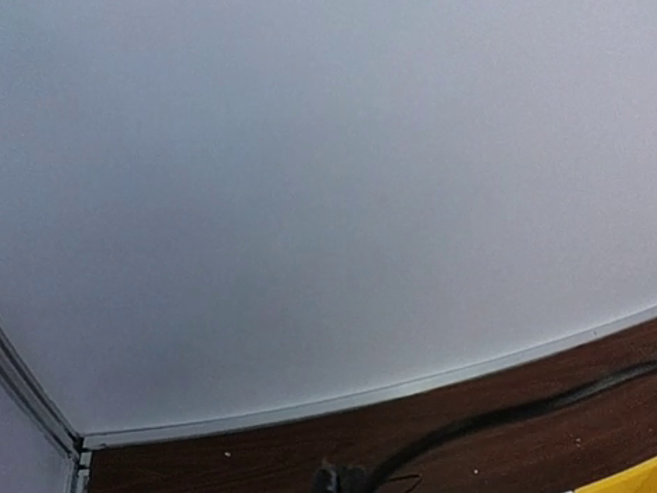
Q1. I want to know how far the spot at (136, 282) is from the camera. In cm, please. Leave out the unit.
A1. 47

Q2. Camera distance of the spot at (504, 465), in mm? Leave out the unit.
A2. 496

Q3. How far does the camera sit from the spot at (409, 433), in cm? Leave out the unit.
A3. 56

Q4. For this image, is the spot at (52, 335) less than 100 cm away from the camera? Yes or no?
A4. yes

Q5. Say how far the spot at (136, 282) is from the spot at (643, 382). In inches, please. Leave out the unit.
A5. 27

